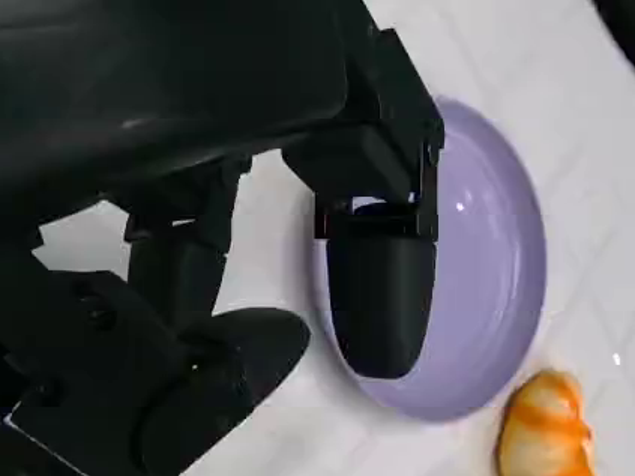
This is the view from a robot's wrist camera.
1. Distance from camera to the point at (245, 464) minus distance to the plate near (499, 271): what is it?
Approx. -0.110 m
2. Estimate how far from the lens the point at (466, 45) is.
Approx. 0.421 m
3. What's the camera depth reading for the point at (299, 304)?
Approx. 0.326 m
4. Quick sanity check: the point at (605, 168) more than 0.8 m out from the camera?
No
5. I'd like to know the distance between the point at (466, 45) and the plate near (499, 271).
Approx. 0.163 m
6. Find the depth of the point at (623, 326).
Approx. 0.525 m
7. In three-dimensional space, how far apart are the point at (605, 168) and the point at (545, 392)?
Approx. 0.222 m
